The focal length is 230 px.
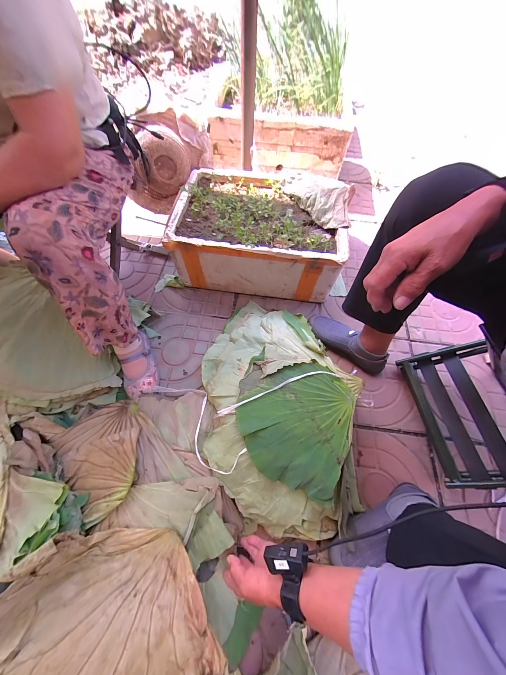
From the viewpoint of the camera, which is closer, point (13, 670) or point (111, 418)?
point (13, 670)

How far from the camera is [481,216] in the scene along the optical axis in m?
0.27

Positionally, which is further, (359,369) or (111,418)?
(359,369)

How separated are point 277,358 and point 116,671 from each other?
58.5cm

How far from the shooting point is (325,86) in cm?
81.6

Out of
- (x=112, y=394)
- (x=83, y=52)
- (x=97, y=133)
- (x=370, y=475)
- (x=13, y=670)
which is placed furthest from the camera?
(x=112, y=394)

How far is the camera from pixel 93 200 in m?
0.47

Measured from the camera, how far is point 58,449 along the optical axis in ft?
1.95

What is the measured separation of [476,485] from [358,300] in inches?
20.47

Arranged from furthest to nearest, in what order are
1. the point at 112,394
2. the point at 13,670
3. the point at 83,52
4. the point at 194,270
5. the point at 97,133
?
the point at 194,270 → the point at 112,394 → the point at 97,133 → the point at 83,52 → the point at 13,670

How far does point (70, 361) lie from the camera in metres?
0.62

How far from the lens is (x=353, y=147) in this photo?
126.4 cm

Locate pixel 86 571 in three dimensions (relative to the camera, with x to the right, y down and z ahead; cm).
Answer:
(-30.3, 42.7, 42.4)

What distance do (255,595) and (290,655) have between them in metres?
0.17

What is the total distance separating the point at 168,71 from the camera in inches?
66.09

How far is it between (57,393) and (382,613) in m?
0.77

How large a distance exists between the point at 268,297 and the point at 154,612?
81.3cm

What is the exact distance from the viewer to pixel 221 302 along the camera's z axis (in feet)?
2.86

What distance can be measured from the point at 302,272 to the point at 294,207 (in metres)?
0.27

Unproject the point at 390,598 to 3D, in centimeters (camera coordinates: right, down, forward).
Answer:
(15.8, 30.0, 26.8)

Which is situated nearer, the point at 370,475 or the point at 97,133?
the point at 97,133

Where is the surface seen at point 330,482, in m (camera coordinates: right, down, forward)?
(0.158, 0.297, 0.477)

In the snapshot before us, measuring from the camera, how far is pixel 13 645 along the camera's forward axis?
13.99 inches
